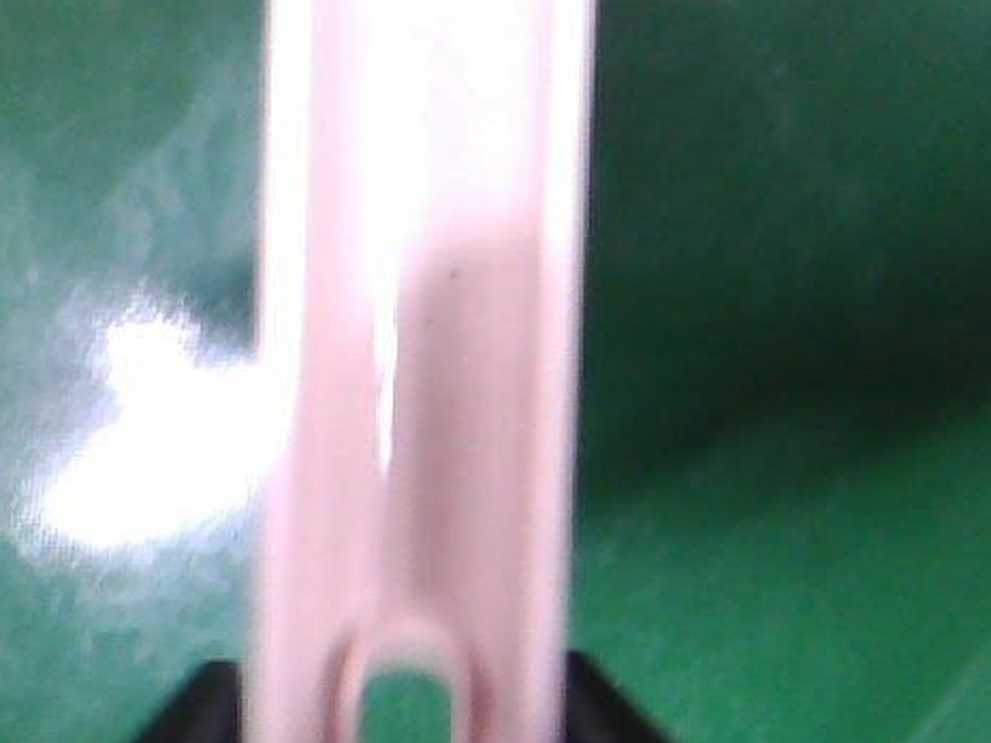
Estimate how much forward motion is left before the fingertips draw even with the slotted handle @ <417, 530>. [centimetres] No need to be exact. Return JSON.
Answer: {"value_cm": 1}
